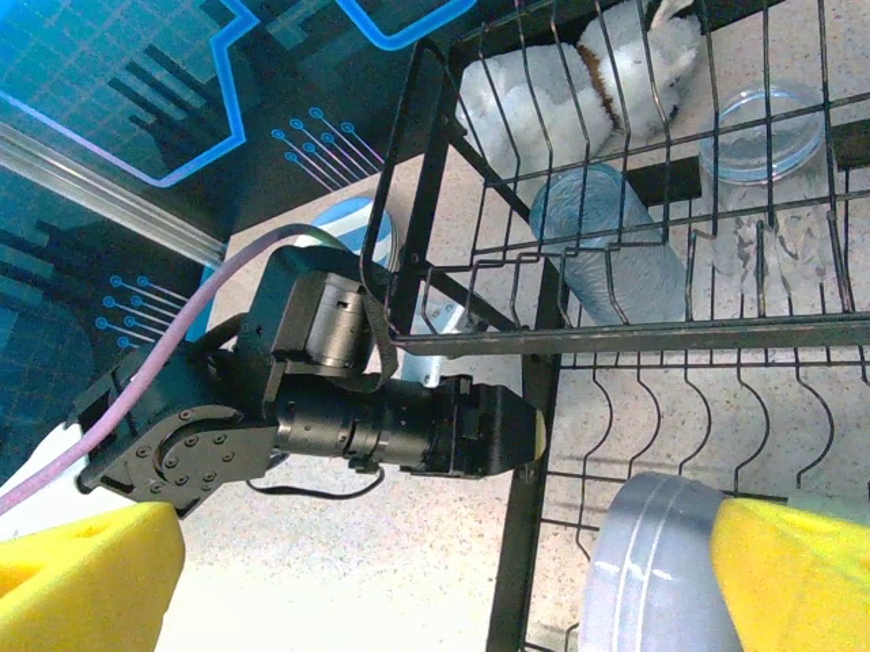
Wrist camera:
Find the left/right offset of the rack seen at (x=763, y=366) relative to the tips of the gripper.
1. right: 22.9 cm
2. left: 22.9 cm
Answer: 1.
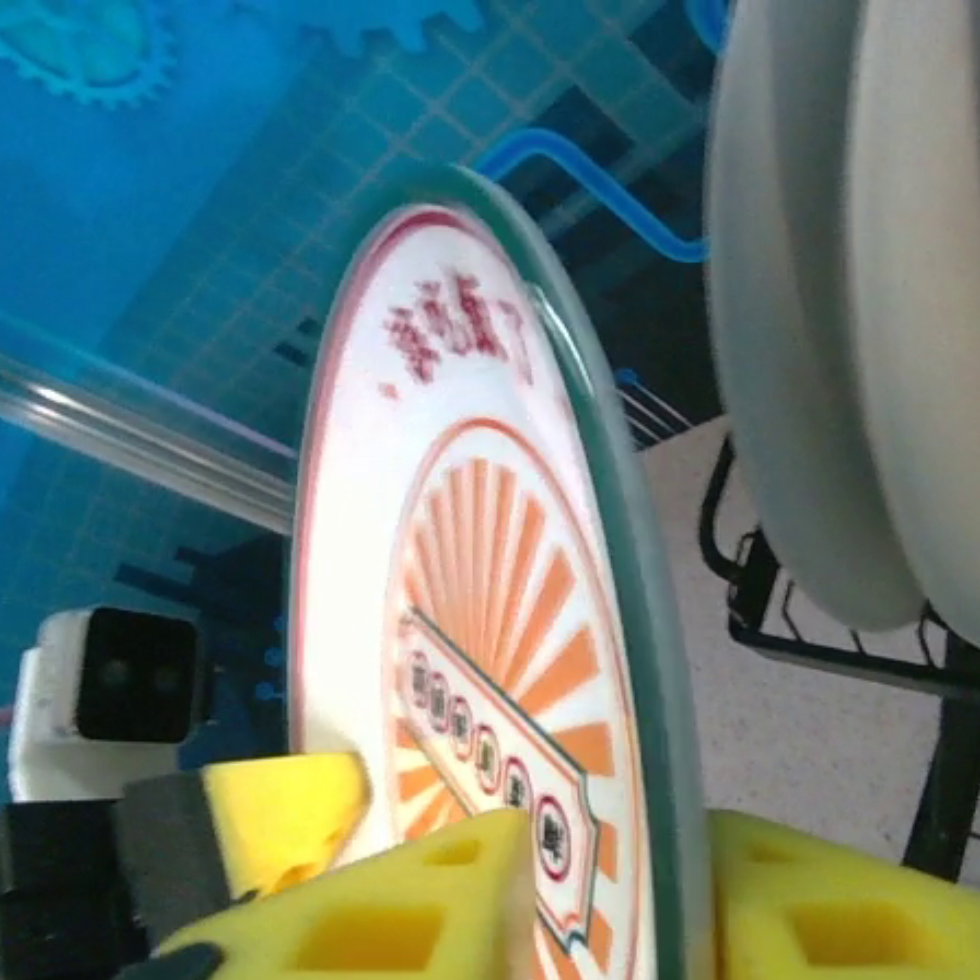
Find the left/right offset of the plate seen at (x=488, y=644) relative to the tips of the gripper.
1. right: 2.2 cm
2. left: 2.2 cm
Answer: 2.
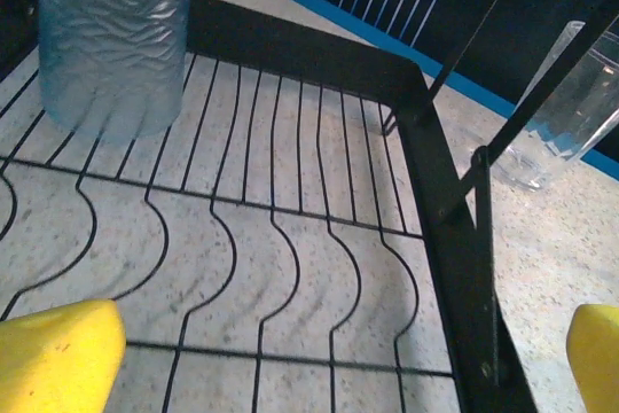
Find the left/right offset of the dish rack seen at (x=351, y=102) relative to the tips of the gripper.
Answer: right: 0.6 cm
